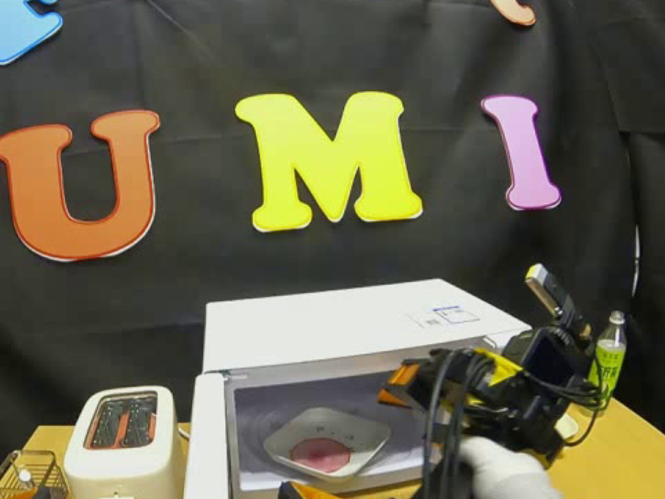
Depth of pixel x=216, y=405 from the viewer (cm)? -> 34.8 centimeters
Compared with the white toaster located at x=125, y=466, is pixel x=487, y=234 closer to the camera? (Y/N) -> N
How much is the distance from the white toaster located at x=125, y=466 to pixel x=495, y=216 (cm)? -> 85.6 centimeters
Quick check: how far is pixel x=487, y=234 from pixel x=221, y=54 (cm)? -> 65.4 centimeters
